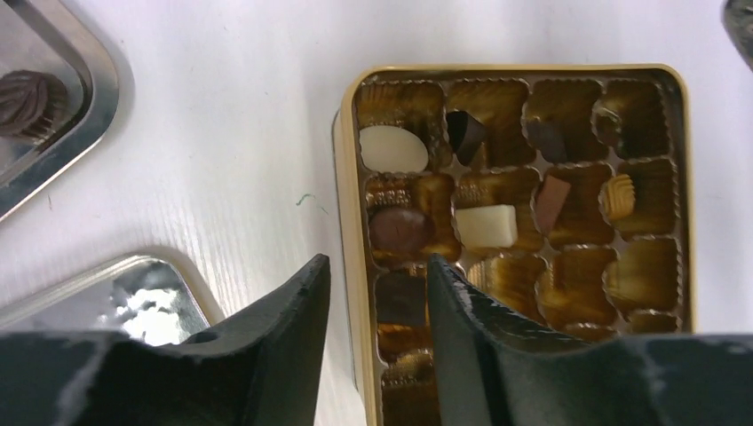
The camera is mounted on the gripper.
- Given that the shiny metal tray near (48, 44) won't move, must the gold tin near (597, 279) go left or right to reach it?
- left
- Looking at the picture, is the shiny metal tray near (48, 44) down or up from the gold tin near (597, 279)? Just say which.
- up
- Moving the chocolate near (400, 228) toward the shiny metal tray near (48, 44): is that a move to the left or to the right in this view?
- left
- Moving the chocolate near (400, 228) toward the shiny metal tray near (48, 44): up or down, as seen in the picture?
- up
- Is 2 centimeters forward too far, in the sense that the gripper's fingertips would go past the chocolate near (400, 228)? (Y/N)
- N
